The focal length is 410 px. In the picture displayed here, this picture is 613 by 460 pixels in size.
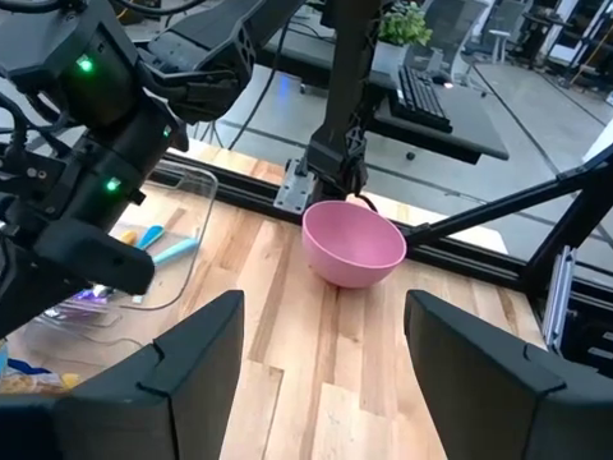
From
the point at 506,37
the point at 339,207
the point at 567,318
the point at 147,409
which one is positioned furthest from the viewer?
the point at 506,37

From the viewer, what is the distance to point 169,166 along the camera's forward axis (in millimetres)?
699

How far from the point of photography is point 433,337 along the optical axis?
90mm

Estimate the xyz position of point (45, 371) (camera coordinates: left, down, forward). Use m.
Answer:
(0.210, 0.114, 0.321)

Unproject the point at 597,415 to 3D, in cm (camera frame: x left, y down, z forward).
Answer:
(-3.5, 2.2, 5.0)

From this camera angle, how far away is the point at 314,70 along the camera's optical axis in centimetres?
102.5

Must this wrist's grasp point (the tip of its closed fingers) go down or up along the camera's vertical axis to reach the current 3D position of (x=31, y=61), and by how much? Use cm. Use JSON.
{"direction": "up", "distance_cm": 11.6}

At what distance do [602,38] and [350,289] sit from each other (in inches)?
223.24

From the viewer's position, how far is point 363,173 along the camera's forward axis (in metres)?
0.656

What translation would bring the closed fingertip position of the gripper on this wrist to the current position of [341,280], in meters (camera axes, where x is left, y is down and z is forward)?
(-0.041, 0.048, 0.448)

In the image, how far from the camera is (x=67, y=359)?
39.7cm

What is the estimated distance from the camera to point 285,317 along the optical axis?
517mm

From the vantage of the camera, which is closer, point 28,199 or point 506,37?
point 28,199

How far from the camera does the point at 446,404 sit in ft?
0.281

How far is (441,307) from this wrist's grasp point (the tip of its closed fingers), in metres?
0.029

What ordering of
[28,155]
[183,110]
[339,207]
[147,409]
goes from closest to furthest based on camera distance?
[147,409] < [28,155] < [183,110] < [339,207]

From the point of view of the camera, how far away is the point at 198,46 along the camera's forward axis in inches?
12.80

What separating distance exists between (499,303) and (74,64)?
64.5cm

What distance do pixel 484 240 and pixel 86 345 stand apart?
0.683 m

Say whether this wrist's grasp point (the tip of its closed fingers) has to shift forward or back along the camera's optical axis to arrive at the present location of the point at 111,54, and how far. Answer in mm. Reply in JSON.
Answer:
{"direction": "forward", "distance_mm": 152}

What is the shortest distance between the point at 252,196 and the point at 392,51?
0.846 meters

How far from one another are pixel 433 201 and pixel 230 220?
2.384m

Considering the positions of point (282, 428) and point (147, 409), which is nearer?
point (147, 409)

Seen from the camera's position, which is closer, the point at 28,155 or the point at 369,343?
the point at 28,155

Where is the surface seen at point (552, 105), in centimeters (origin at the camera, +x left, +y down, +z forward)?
(-290.0, -147.1, 497.4)

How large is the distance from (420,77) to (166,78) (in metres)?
1.206

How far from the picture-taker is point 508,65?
5.231m
